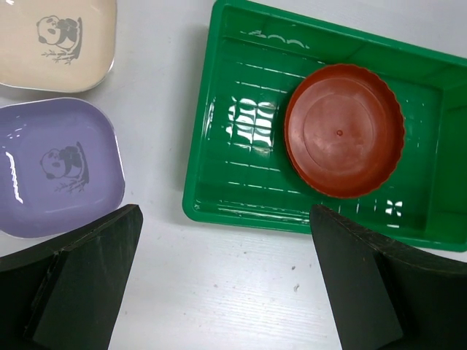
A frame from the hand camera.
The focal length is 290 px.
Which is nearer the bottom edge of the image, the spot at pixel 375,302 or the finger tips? The spot at pixel 375,302 is nearer the bottom of the image than the finger tips.
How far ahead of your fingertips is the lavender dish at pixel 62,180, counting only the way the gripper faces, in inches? Roughly 5.0 inches ahead of the tips.
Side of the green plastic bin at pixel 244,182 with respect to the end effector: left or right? I'm going with right.
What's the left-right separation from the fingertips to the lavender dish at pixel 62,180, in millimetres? For the lavender dish at pixel 62,180: 197 millimetres to the left.
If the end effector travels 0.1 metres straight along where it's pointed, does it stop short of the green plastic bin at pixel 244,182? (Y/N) Y
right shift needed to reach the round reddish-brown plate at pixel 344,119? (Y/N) Y
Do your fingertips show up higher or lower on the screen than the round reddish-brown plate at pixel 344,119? In the image, the fingertips appear lower than the round reddish-brown plate at pixel 344,119.
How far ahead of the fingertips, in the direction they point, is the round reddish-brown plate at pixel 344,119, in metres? The round reddish-brown plate at pixel 344,119 is 0.223 metres ahead.
